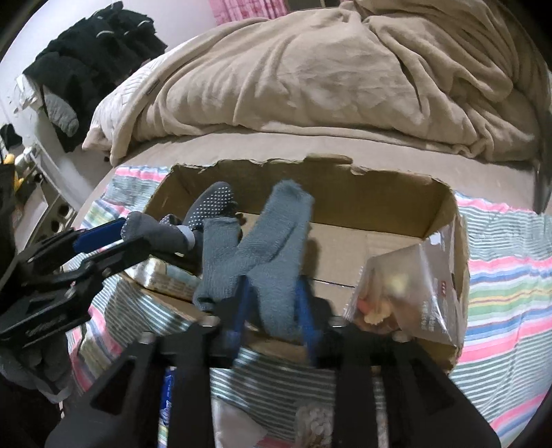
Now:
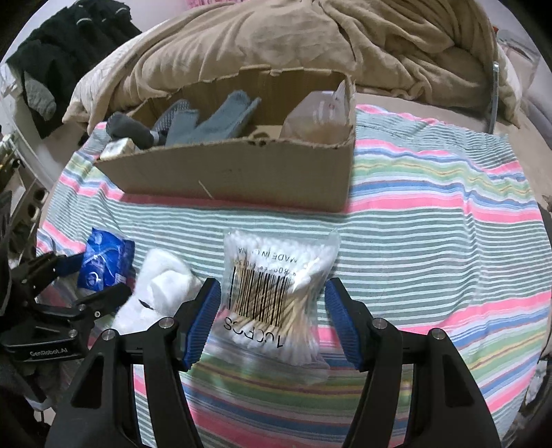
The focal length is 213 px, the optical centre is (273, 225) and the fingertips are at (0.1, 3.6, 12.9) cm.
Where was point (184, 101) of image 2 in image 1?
[223, 184]
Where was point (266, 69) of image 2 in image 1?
[344, 162]
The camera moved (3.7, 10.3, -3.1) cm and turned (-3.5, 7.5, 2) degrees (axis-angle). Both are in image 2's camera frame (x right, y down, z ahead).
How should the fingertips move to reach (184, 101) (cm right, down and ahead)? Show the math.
Match in image 1: (223, 184)
Lens distortion: too large to triangulate
Depth by eye ≈ 20.7 cm
Right of the camera ≈ -10.6 cm
Down from the camera ≈ -15.0 cm
Offset = (right, down, depth) - fingertips = (-10.6, -15.0, 20.7) - (0.1, 3.6, 12.9) = (-10.7, -18.6, 7.8) cm
Between the fingers? no
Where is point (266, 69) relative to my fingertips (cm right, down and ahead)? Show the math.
Match in image 1: (344, 162)
Lens distortion: too large to triangulate
Depth by eye ≈ 17.2 cm
Right of the camera ≈ -0.6 cm
Down from the camera ≈ -15.7 cm
Offset = (right, down, depth) - fingertips = (-0.6, -15.7, 17.2) - (0.1, 3.6, 12.9) = (-0.7, -19.3, 4.3) cm
Between the fingers? no
